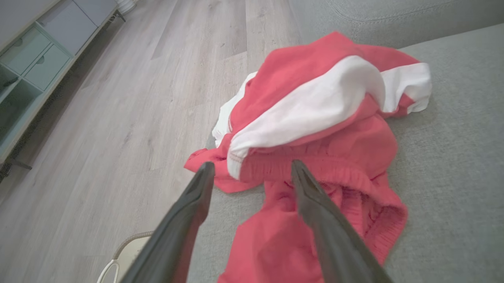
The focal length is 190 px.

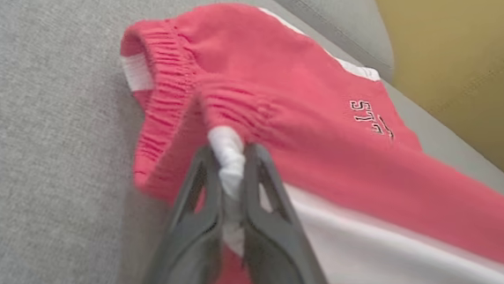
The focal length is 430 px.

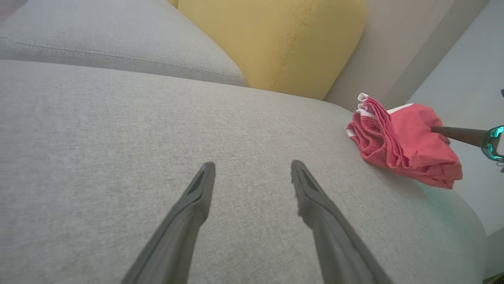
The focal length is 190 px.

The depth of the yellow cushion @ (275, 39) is 54.9 centimetres.
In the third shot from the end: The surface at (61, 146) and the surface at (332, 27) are 159.8 centimetres apart.
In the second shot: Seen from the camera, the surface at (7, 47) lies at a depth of 17.4 centimetres.
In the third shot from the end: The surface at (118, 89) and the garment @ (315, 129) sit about 156.6 centimetres from each other.
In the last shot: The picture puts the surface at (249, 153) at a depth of 20.1 centimetres.
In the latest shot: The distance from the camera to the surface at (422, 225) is 23.9 centimetres.
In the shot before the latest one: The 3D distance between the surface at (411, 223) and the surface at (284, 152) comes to 5.0 centimetres.
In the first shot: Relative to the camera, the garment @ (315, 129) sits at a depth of 10.4 centimetres.
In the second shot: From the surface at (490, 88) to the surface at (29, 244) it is 71.5 centimetres.
